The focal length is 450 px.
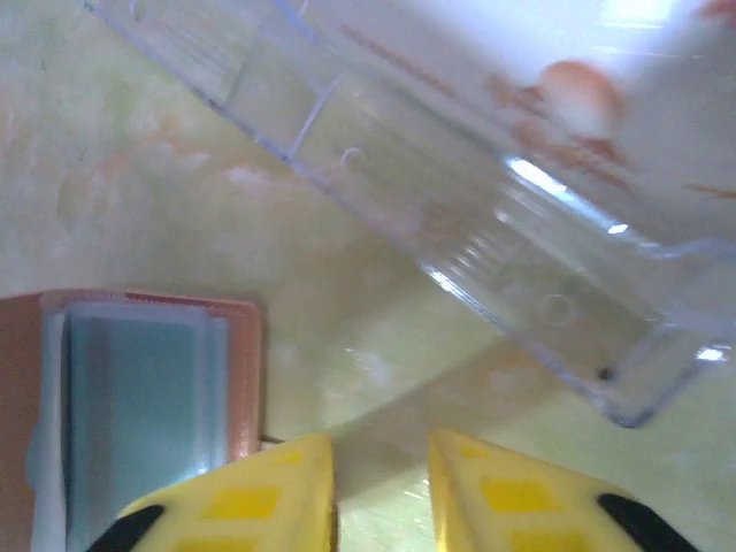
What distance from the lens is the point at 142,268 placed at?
6.01 inches

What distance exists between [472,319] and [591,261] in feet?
0.10

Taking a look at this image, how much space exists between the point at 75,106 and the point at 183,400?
4.63 inches

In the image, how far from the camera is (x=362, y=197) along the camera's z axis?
11.9 cm

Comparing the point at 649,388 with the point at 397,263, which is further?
the point at 397,263

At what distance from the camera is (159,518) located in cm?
6.1

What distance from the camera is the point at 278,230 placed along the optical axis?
12.9cm

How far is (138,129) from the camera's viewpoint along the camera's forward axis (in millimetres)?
152

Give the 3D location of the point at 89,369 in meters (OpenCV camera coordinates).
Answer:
(-0.094, 0.031, 0.147)

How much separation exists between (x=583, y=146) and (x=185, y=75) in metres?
0.13

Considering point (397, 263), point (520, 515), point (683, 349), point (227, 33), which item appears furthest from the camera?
point (227, 33)

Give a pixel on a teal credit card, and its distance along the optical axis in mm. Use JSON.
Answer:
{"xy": [138, 391], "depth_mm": 142}

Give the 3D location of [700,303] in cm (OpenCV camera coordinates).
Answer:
(6.6, 0.5, 8.9)

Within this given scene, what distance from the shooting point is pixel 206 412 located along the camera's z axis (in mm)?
136

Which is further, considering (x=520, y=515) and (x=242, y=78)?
(x=242, y=78)

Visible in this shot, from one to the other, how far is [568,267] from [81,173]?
169 millimetres

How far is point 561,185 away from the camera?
3.89 inches

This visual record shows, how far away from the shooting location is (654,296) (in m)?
0.09
